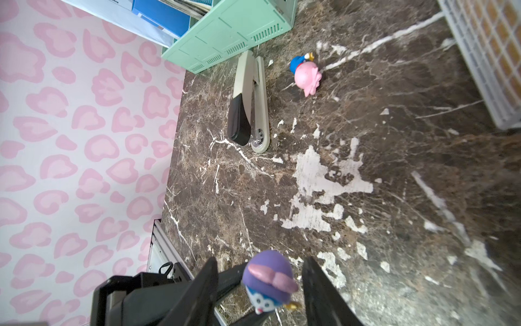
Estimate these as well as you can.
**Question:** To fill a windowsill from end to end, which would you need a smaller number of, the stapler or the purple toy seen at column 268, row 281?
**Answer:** the stapler

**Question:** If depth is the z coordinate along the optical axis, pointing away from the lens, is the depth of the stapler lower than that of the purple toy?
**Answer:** no

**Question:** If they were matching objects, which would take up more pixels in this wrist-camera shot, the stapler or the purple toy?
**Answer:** the purple toy

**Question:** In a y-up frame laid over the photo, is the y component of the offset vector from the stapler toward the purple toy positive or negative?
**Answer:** negative

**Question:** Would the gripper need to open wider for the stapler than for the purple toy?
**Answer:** yes

